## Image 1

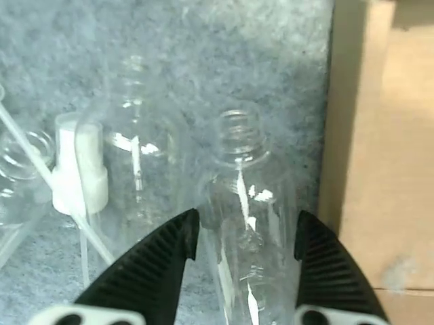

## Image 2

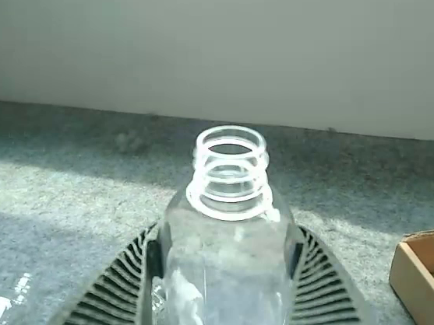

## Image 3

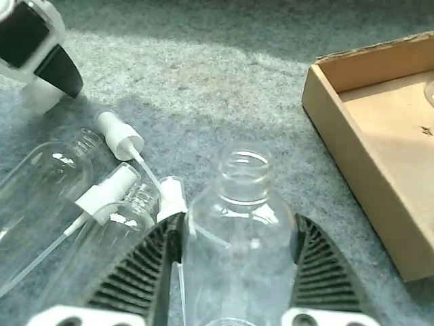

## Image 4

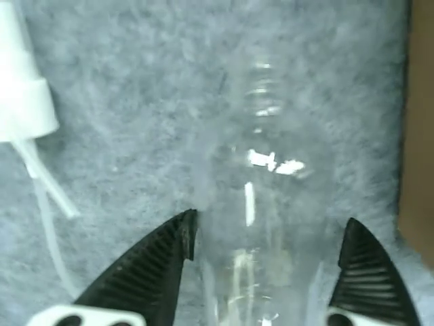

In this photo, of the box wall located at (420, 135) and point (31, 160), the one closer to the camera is the box wall located at (420, 135).
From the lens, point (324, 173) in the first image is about 5 inches away.
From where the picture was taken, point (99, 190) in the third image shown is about 8 inches away.
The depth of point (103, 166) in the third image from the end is 16 inches.
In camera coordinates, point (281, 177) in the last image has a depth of 4 inches.
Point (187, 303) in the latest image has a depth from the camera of 6 inches.
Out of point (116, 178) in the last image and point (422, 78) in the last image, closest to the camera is point (422, 78) in the last image.
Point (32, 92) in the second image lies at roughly 22 inches from the camera.
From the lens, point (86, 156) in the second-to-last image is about 8 inches away.
